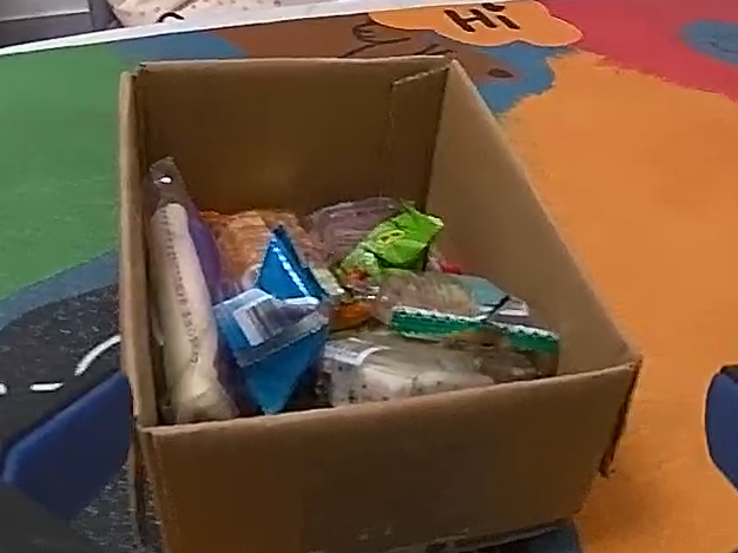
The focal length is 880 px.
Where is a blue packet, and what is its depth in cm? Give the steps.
Location: (270, 326)
Opposite edges: (237, 294), (318, 357)
Apparent span = √((318 − 237)² + (357 − 294)²) = 103 px
Physical span ≈ 3.8 cm
Distance = focal length × physical span ÷ apparent span = 880 × 3.8 ÷ 103 = 32.5 cm
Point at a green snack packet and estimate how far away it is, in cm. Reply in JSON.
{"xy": [395, 247], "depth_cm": 37.7}
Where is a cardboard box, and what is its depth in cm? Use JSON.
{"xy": [310, 486], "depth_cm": 25.2}
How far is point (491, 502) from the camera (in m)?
0.283
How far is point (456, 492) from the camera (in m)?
0.272
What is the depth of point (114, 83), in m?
0.576
